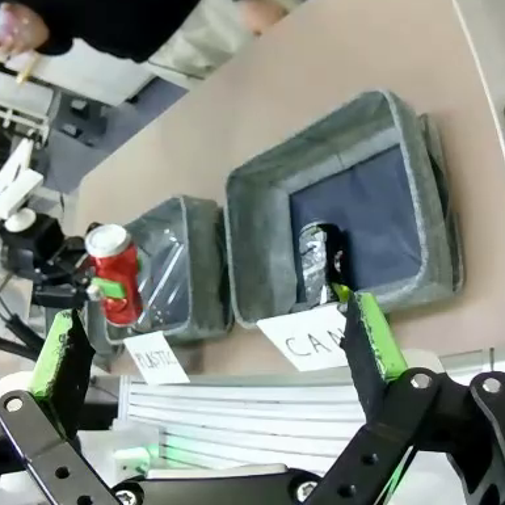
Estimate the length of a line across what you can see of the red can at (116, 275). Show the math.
Real span ≈ 5.1 cm
Endpoints: (94, 280), (136, 271)
Span in the image = √((136 − 94)² + (280 − 271)²) = 43 px
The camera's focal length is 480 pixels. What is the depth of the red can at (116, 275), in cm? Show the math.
Depth = focal length × real span ÷ span in the image = 480 × 5.1 ÷ 43 = 56.9 cm
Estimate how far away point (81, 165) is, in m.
4.052
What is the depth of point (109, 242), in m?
0.529
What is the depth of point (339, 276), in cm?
54.7
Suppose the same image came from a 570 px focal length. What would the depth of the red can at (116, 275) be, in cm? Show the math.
Depth = focal length × real span ÷ span in the image = 570 × 5.1 ÷ 43 = 67.6 cm
